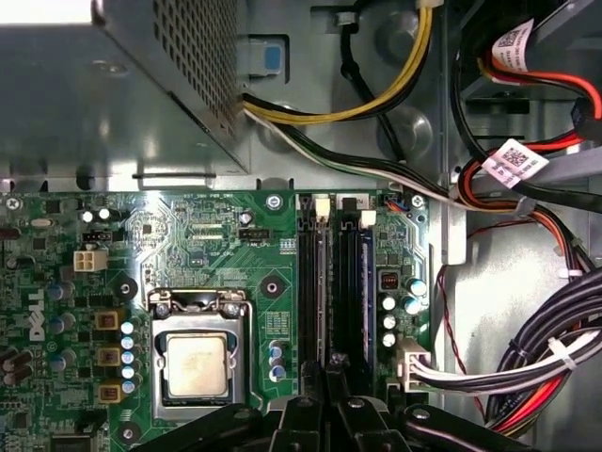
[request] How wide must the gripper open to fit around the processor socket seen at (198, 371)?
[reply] 3.1 cm
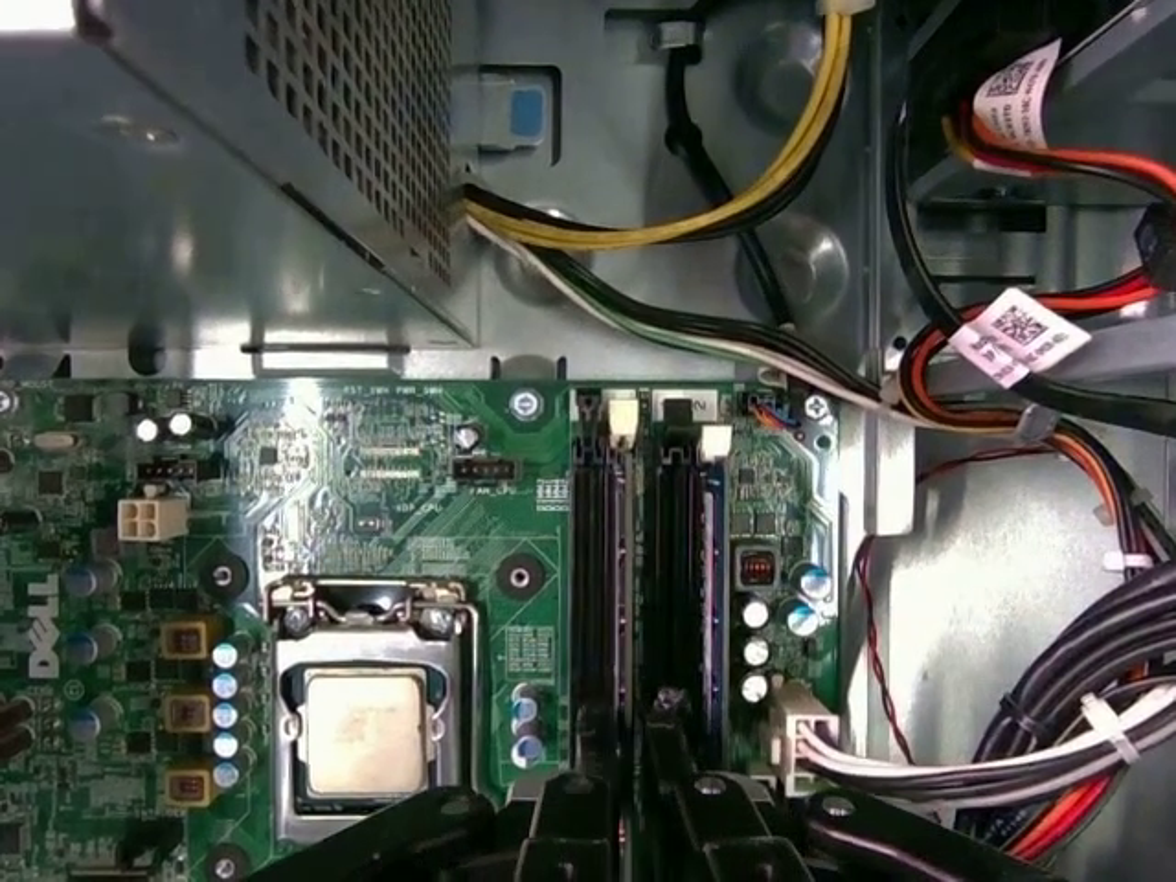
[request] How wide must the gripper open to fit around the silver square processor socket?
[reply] 3.1 cm
